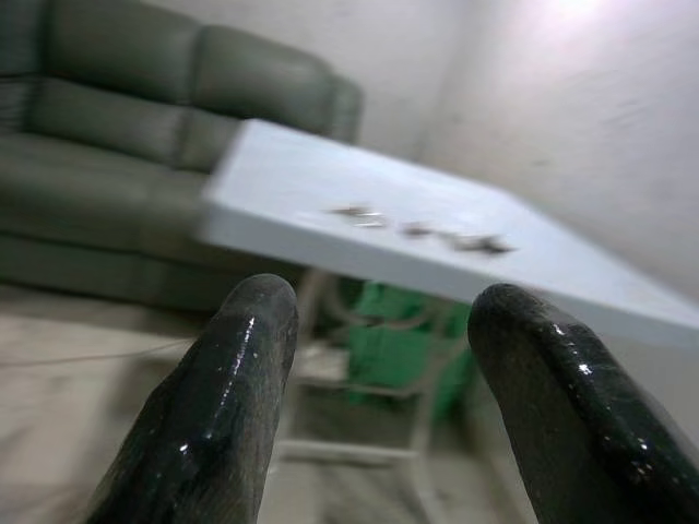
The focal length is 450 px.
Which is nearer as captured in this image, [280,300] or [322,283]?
[280,300]

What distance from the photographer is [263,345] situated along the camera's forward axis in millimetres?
73

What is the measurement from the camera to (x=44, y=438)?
91.1 centimetres

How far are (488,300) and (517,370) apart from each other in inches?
0.80

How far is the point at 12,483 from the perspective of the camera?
33.23 inches

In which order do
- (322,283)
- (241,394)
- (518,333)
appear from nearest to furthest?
(241,394), (518,333), (322,283)

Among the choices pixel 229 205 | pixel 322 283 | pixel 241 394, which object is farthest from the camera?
pixel 322 283

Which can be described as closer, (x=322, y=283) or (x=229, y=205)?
(x=229, y=205)

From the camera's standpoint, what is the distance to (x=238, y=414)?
2.36 inches

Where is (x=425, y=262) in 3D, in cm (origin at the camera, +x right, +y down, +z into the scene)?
(7.7, 0.3, 48.7)

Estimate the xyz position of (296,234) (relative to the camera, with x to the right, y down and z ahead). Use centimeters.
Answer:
(-6.0, -2.6, 45.6)

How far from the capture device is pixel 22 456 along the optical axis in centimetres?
87.7

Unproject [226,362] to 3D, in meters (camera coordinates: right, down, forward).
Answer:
(-0.019, 0.015, 0.065)

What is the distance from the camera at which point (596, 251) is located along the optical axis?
0.841 meters

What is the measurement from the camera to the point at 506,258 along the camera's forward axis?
60.9 centimetres

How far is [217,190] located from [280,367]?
43.1 cm

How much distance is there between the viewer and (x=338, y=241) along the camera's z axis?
465mm

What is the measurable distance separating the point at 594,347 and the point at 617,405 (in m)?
0.012

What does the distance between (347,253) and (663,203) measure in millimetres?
781

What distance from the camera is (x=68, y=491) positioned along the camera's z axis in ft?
2.809

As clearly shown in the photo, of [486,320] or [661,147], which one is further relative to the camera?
[661,147]

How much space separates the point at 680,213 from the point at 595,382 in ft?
3.329

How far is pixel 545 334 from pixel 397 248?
16.43 inches
